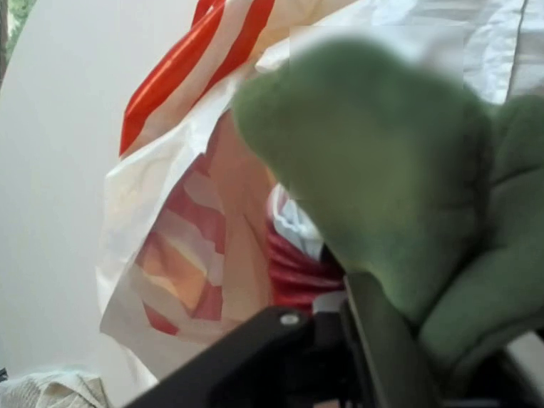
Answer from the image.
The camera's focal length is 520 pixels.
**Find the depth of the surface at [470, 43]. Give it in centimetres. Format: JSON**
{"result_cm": 21.7}

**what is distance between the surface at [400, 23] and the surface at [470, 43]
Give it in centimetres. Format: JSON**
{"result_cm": 3.3}

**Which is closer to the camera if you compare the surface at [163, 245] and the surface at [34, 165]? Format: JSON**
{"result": "surface at [163, 245]"}

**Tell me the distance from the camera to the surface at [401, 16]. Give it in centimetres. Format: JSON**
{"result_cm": 23.3}

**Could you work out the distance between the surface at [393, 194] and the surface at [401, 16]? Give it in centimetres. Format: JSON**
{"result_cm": 15.0}

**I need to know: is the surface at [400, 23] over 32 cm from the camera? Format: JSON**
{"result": false}

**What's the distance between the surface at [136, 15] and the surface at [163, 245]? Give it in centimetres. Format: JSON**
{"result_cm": 23.3}

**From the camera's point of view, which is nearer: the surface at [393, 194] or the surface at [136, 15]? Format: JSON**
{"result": "surface at [393, 194]"}

